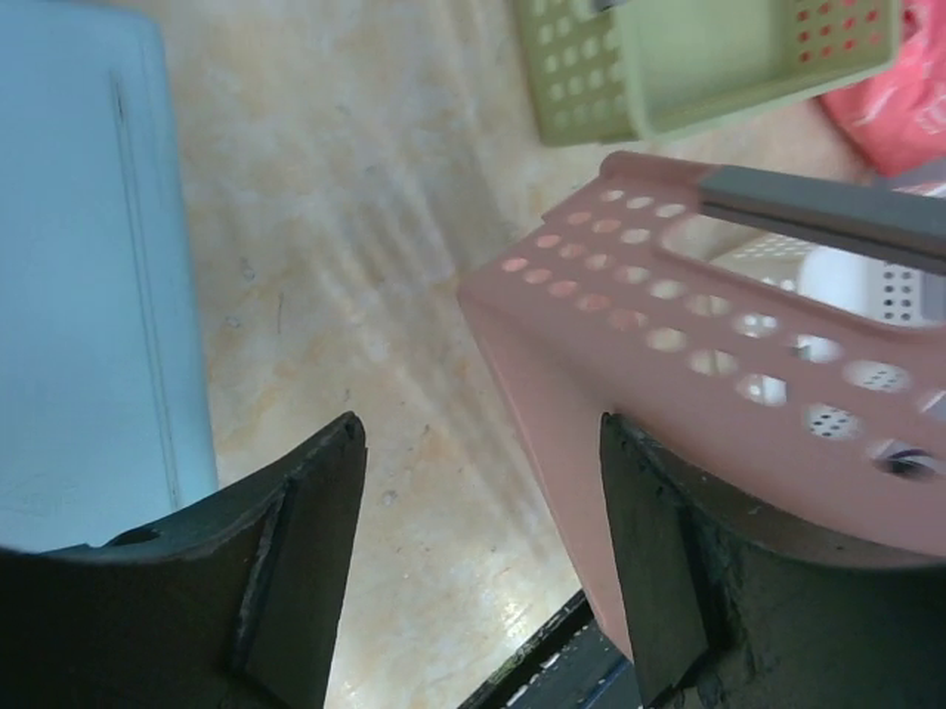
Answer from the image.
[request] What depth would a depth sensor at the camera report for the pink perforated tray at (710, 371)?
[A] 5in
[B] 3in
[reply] A
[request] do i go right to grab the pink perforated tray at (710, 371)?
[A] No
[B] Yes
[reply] B
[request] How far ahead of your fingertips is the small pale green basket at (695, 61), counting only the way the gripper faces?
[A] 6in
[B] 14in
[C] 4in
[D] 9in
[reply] B
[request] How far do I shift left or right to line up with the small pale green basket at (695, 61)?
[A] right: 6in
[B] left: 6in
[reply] A
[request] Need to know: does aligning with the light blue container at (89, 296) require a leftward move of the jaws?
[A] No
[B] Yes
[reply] B
